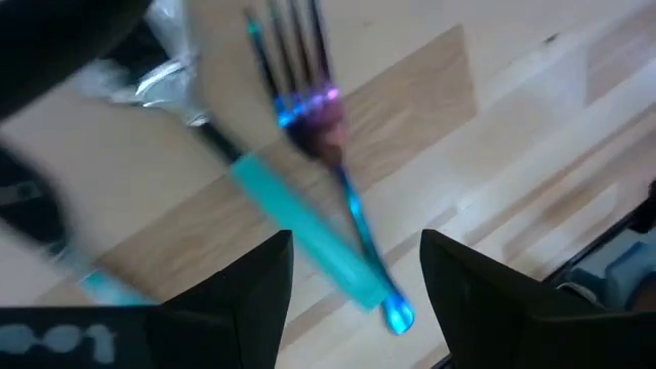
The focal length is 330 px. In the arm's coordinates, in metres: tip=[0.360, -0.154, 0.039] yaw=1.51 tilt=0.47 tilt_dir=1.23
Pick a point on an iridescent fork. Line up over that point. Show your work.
Iridescent fork: pixel (328, 154)
Going straight down, the gripper lands at: (307, 188)
Offset right in the picture: about 0.009 m
Offset up in the picture: about 0.016 m
Picture right, in the arm's axes = (cos(yaw), sin(yaw)) = (cos(1.51), sin(1.51)) = (0.061, 0.998)
Picture up, in the arm's axes = (-sin(yaw), cos(yaw)) = (-0.998, 0.061)
Move = offset right * picture right + offset up * picture up = 0.009 * (0.061, 0.998) + 0.016 * (-0.998, 0.061) = (-0.015, 0.010) m
Target = tip + move = (0.360, -0.154) + (-0.015, 0.010) = (0.345, -0.144) m
Distance to move = sqrt((-0.015)^2 + 0.010^2) = 0.018 m
Lined up before the move (within 0.02 m)? 0.018 < 0.02, so yes
